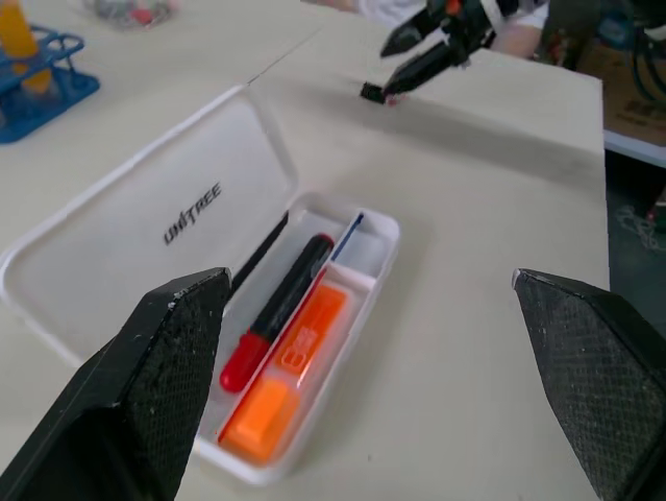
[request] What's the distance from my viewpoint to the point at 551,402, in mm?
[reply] around 86 mm
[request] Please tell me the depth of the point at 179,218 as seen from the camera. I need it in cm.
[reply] around 24.0 cm
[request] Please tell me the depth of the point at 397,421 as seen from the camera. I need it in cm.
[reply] around 23.0 cm
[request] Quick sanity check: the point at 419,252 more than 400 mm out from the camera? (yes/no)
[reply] no
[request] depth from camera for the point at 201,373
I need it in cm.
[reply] around 8.2 cm
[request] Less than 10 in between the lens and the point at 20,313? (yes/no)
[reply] yes
